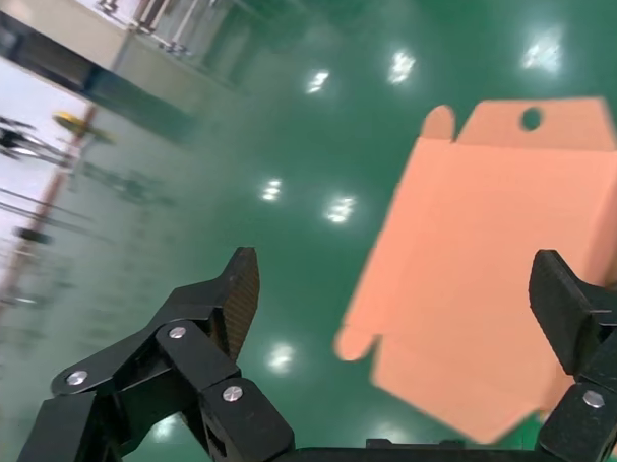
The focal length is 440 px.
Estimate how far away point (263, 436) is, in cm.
7.7
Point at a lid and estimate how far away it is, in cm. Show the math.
Position in the image: (507, 262)
Opposite edges: (430, 415), (557, 100)
Size in the image = sqrt((557 - 430)^2 + (415 - 100)^2) = 340 px
True size ≈ 34.9 cm
Depth = focal length * true size / size in the image = 440 * 34.9 / 340 = 45.2 cm
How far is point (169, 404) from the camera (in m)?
0.106
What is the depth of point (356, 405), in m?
0.502
